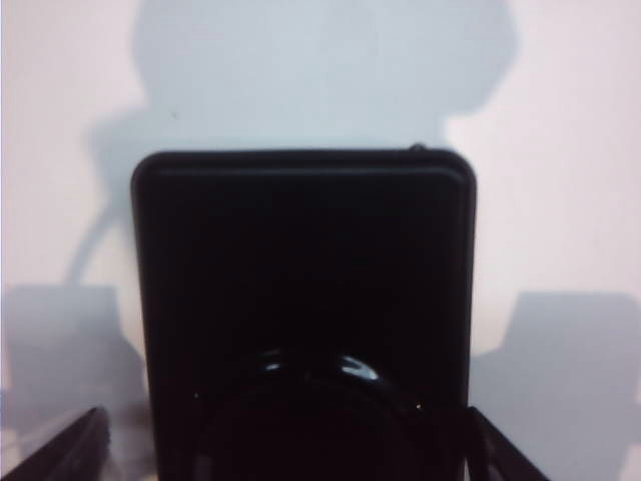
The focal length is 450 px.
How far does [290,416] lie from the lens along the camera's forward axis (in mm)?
95

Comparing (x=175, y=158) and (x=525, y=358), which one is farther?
(x=525, y=358)

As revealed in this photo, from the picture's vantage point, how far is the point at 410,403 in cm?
9.6

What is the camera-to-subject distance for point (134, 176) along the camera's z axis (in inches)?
3.64

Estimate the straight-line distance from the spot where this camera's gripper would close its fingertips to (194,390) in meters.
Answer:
0.020

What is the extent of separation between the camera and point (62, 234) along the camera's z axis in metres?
0.109

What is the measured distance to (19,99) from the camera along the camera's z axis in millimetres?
104

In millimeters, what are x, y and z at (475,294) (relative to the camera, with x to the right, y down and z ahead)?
(36, 13, 110)

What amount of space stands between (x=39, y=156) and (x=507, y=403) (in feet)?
0.417

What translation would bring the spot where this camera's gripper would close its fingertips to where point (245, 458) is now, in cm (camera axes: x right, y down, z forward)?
(-0.8, 0.9, 0.1)

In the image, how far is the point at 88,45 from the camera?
3.98 inches

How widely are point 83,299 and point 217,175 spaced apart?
52 millimetres

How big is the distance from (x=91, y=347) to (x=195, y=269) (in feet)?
0.144

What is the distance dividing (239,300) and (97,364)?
49 millimetres

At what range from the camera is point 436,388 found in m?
0.096

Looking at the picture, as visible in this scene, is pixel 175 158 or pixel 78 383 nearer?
pixel 175 158

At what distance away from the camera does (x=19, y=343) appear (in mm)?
115

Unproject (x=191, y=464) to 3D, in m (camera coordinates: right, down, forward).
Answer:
(-0.029, 0.049, 0.099)

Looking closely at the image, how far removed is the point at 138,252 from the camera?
0.311 ft

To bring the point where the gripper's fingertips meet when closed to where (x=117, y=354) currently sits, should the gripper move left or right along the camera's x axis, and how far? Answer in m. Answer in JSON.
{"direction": "left", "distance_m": 0.043}

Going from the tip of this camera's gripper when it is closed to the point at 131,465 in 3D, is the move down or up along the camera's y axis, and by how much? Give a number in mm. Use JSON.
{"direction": "down", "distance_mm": 22}

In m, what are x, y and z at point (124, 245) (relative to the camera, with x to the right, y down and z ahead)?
(-0.048, 0.001, 0.109)

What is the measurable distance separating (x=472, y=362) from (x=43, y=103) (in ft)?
0.386

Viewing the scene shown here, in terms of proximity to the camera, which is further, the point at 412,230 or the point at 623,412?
the point at 623,412

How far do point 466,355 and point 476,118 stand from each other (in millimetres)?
52
